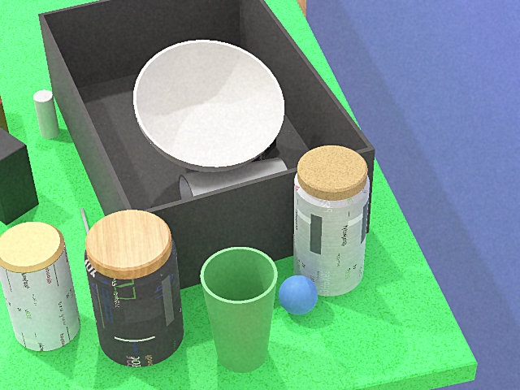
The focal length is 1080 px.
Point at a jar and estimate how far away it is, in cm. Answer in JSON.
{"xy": [134, 288], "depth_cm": 96.3}
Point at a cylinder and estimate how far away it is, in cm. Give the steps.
Pixel: (46, 114)
Edge pixels: (42, 90), (51, 138)
Apparent size = √((51 - 42)² + (138 - 90)²) = 49 px
Physical size ≈ 6.1 cm
Distance = focal length · physical size / apparent size = 1080 · 6.1 / 49 = 134.4 cm
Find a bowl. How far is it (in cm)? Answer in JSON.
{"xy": [208, 105], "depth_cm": 121.2}
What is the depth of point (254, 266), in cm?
101.3
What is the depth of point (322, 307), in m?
1.099
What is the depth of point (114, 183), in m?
1.064
